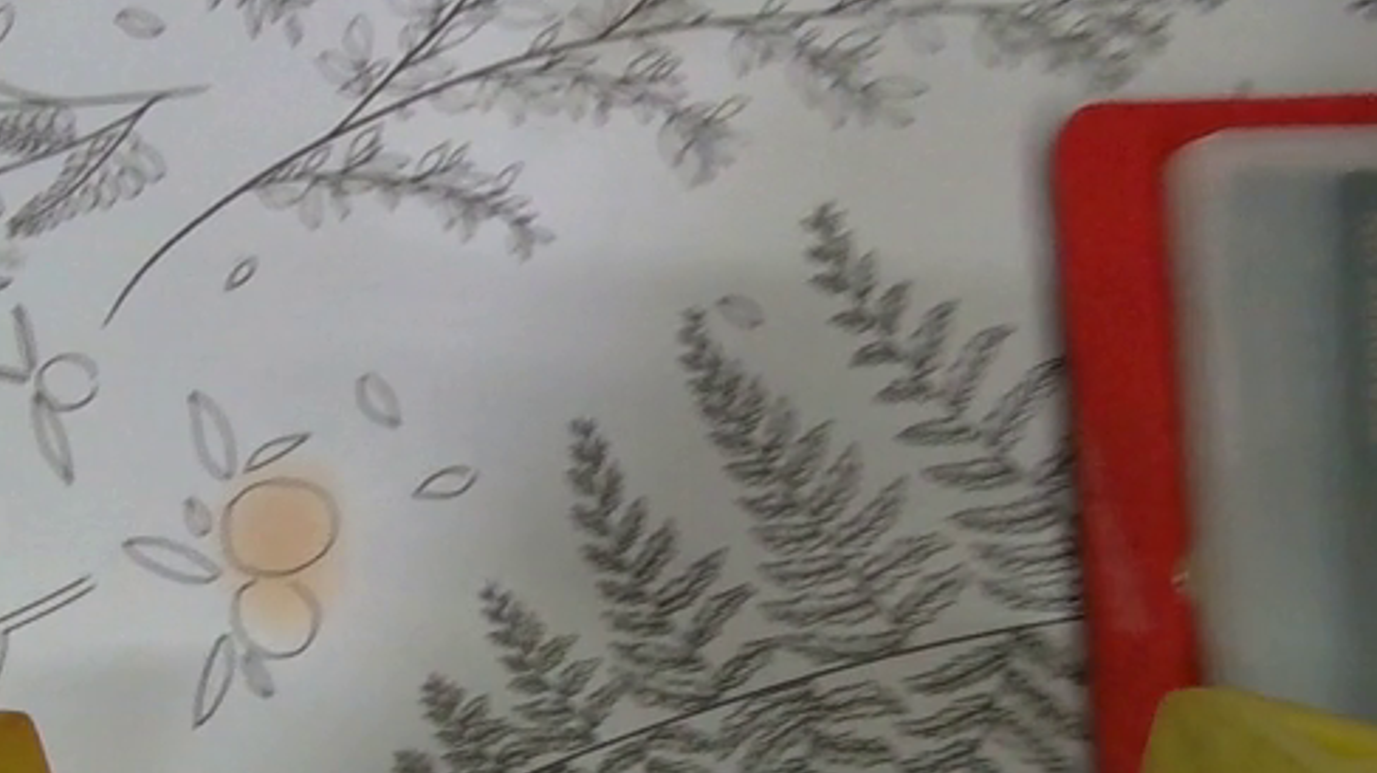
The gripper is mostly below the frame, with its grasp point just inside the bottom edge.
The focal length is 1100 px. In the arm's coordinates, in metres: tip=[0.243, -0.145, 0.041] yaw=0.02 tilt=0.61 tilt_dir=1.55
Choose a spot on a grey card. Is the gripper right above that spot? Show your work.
Grey card: at (1355, 438)
Going straight down, the gripper lands at: (587, 703)
Error right in the image ≈ 0.084 m
Error up in the image ≈ 0.027 m
Image right, in the arm's axes = (cos(yaw), sin(yaw)) = (cos(0.02), sin(0.02)) = (1.000, 0.020)
Image up, in the arm's axes = (-sin(yaw), cos(yaw)) = (-0.020, 1.000)
Move = error right × image right + error up × image up = 0.084 × (1.000, 0.020) + 0.027 × (-0.020, 1.000) = (0.083, 0.029) m
New position = tip + move = (0.243, -0.145) + (0.083, 0.029) = (0.326, -0.116) m
Distance to move = √(0.083² + 0.029²) = 0.088 m
Lined up (within 0.02 m)? 0.088 ≥ 0.02, so no
